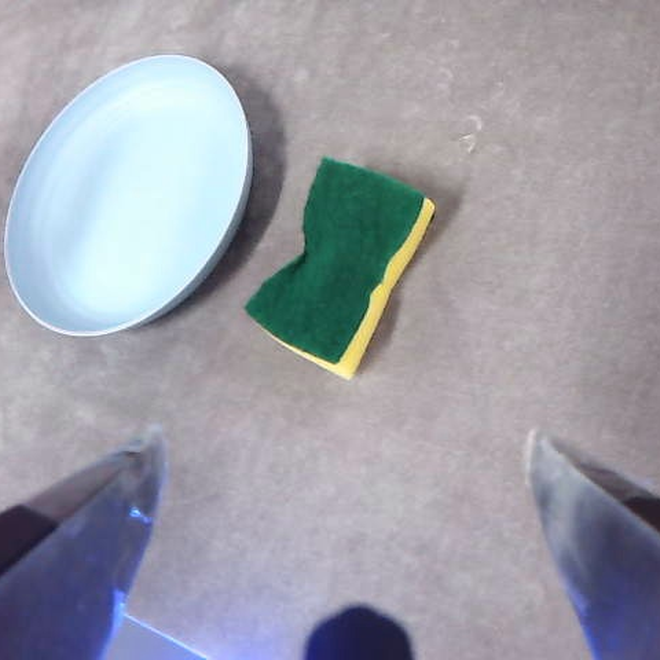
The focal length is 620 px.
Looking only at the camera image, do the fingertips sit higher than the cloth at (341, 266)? No.
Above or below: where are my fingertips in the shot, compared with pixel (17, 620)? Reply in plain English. The fingertips appear above pixel (17, 620) in the shot.
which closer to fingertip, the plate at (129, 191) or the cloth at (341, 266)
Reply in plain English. The hand is nearer to either the plate at (129, 191) or the cloth at (341, 266), and that one is the cloth.
